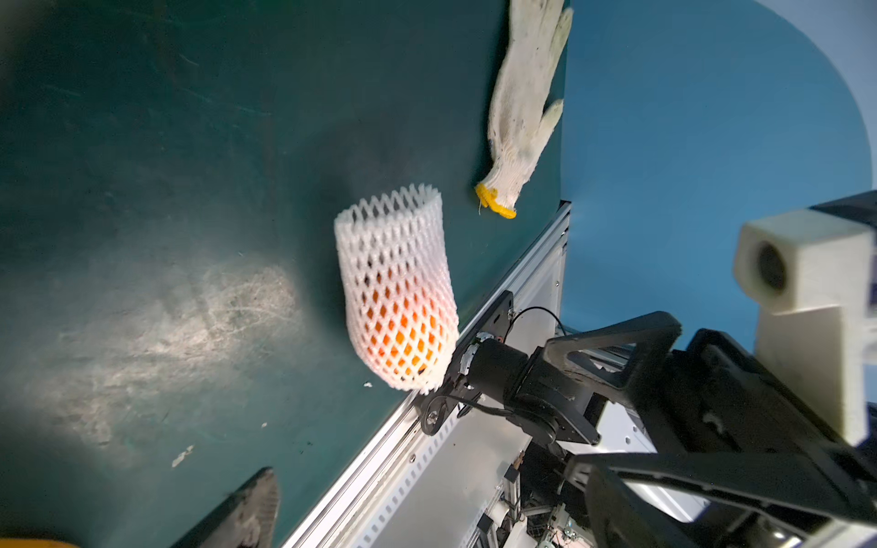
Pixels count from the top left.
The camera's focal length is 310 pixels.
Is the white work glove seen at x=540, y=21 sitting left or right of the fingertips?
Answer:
Right, that's it.
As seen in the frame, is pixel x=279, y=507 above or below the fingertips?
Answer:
Pixel x=279, y=507 appears below the fingertips in the frame.
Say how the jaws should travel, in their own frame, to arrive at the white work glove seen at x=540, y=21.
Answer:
You'd move 0.099 m right, 0.169 m up and 0.295 m forward.
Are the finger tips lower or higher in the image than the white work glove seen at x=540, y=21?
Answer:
The finger tips are lower in the image.
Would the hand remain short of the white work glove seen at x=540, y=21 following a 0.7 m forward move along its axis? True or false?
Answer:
false
